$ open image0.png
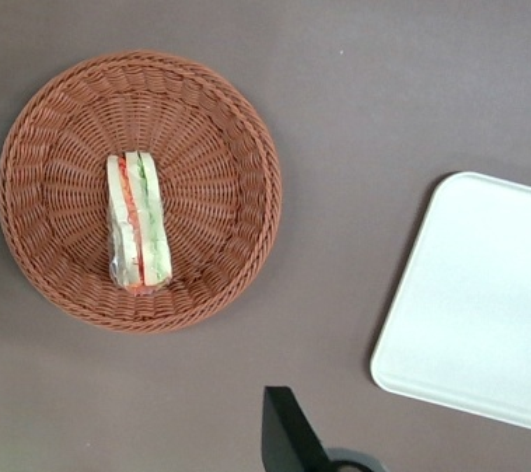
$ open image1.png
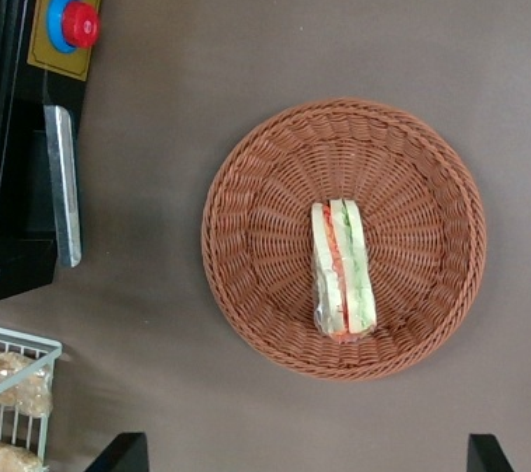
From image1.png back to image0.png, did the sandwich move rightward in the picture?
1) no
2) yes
1) no
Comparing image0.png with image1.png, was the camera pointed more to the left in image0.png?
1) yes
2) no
2) no
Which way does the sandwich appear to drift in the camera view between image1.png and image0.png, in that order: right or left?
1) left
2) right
1) left
